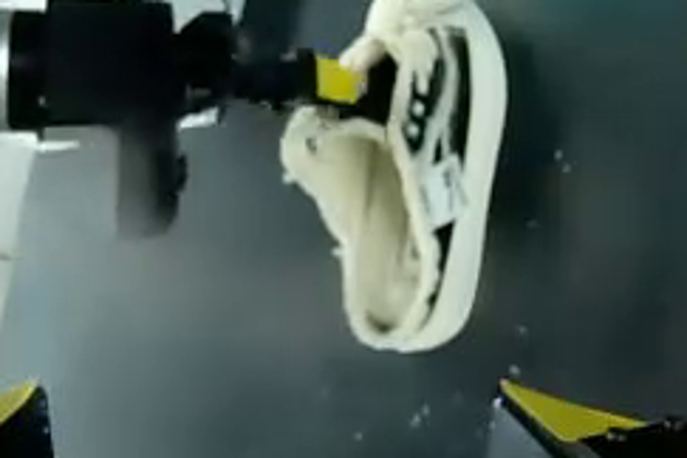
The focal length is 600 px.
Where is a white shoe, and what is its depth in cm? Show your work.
Position in the image: (425, 24)
Edges: (284, 142), (494, 176)
Size in pixels = √((494 - 284)² + (176 - 142)²) = 213 px
Real size ≈ 13.4 cm
Depth = focal length · real size / size in pixels = 600 · 13.4 / 213 = 37.7 cm
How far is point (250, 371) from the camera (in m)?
0.46
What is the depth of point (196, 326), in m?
0.52
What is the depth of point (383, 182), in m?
0.37
